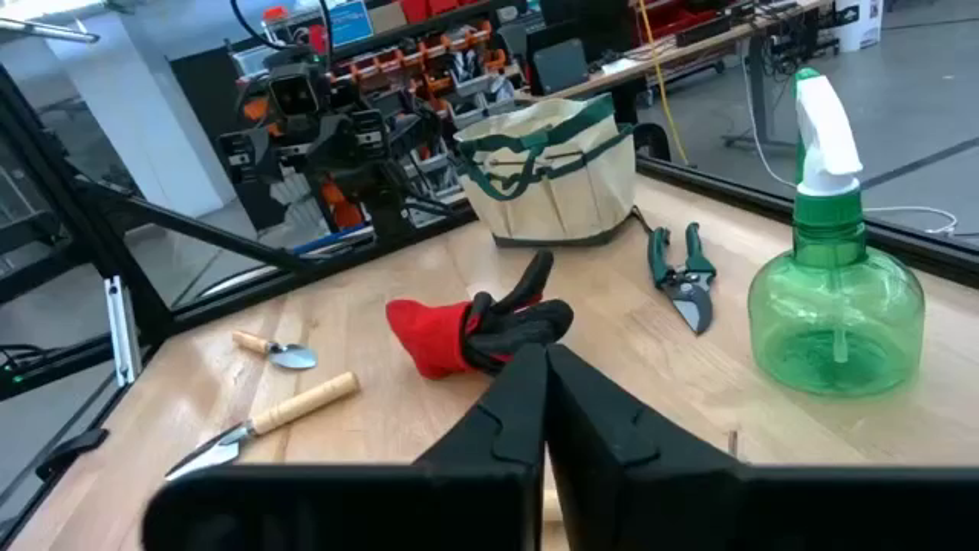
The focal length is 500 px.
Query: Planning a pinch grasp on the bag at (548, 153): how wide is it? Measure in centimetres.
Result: 20.2 cm
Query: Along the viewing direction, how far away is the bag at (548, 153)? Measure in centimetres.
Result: 49.9 cm
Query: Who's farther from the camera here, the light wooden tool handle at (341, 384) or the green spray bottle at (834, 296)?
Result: the light wooden tool handle
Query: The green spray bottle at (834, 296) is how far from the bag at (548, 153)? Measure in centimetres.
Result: 29.9 cm
